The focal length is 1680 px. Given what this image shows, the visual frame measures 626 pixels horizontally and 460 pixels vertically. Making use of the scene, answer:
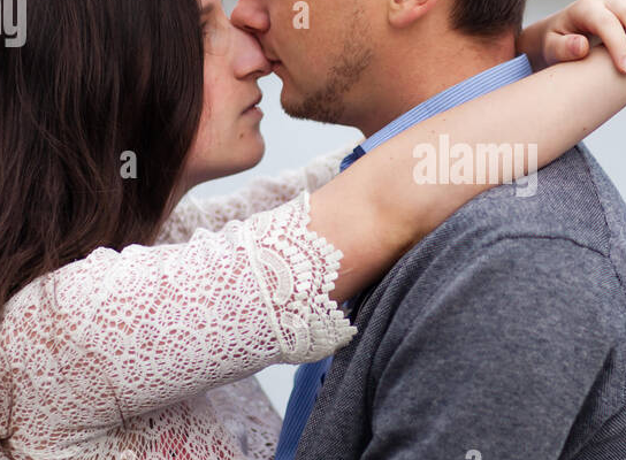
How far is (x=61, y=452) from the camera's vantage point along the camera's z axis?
2.08m

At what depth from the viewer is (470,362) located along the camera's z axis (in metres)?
1.82

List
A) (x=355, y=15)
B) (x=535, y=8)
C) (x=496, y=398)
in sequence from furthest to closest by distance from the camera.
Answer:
(x=535, y=8) > (x=355, y=15) > (x=496, y=398)

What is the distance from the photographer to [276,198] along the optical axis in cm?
284

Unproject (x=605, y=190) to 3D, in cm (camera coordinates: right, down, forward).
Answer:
(36, -5, 203)

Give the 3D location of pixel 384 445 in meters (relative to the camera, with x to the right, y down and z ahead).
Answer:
(0.08, 0.24, 1.86)

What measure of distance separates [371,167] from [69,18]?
0.43 metres

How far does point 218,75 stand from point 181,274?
416 mm

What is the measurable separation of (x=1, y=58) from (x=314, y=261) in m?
0.52

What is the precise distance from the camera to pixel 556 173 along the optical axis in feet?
6.59

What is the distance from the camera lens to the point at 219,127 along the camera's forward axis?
228 centimetres

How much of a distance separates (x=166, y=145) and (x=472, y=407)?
0.63 metres

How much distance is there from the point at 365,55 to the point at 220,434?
0.53m

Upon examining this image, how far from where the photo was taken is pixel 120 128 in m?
2.18

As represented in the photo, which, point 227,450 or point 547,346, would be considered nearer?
point 547,346

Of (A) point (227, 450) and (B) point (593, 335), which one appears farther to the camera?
(A) point (227, 450)

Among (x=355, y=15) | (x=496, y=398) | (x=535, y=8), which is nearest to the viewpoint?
(x=496, y=398)

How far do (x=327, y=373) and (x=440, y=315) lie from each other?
28 centimetres

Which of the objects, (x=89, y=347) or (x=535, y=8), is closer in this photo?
(x=89, y=347)

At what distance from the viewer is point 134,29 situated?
2.17m

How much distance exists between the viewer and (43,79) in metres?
2.16

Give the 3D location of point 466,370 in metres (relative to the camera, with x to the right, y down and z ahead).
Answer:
(0.17, 0.15, 1.82)

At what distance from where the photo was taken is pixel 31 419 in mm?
2045
